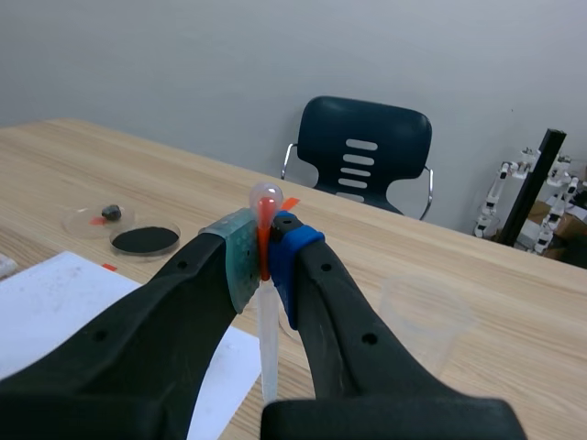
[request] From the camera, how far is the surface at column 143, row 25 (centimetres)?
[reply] Somewhere near 122.0 cm.
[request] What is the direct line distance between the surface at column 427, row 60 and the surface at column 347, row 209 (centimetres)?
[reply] About 106.5 cm.
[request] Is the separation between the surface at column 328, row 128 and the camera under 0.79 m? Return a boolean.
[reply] False
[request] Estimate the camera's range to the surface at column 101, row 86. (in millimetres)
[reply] It's 1340 mm away.
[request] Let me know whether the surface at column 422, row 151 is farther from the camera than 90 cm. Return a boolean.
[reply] True
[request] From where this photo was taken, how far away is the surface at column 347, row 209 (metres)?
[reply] The surface at column 347, row 209 sits about 0.652 m away.
